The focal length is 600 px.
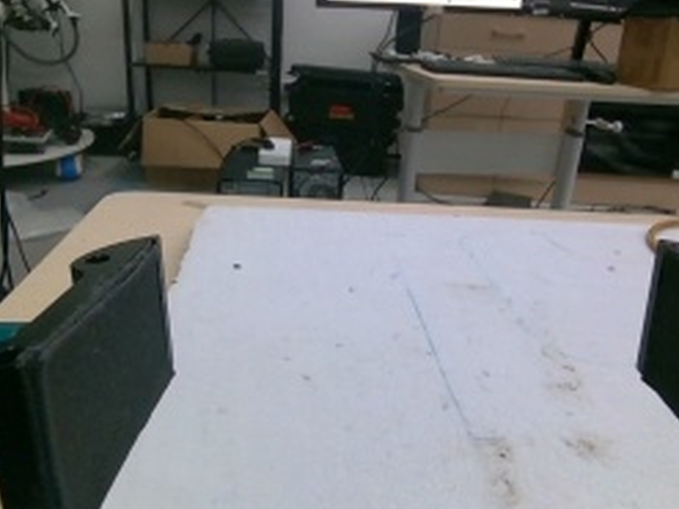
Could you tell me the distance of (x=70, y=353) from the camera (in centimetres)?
6.8

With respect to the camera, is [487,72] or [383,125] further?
[383,125]

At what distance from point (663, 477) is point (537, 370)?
0.241ft

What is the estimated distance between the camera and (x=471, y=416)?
24.9 centimetres

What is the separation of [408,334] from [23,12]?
9.152ft

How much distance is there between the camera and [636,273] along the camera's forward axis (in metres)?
0.400

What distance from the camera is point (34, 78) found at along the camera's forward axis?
3114mm

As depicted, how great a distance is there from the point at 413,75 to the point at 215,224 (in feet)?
4.037

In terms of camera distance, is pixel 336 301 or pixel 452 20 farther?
pixel 452 20

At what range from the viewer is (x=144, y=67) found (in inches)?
123.25

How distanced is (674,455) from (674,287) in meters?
0.173

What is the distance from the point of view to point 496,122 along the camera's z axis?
105.24 inches

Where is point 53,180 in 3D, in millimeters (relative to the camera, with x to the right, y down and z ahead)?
(-1253, -326, 2616)

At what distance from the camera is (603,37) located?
2.271 meters

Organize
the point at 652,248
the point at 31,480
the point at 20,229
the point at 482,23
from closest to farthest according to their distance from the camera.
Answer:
the point at 31,480, the point at 652,248, the point at 20,229, the point at 482,23

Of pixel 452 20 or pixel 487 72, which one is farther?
pixel 452 20

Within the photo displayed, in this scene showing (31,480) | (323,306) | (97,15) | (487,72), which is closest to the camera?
(31,480)

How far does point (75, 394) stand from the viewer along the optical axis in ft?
0.226

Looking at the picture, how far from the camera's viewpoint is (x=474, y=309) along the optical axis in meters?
0.339

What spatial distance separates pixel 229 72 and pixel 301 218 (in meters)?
2.830

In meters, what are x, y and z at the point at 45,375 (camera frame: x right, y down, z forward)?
(-0.031, 0.013, 0.063)

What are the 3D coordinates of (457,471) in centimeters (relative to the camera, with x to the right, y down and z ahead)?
(4.3, 7.9, 21.9)

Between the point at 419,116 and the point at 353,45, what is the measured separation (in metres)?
1.486
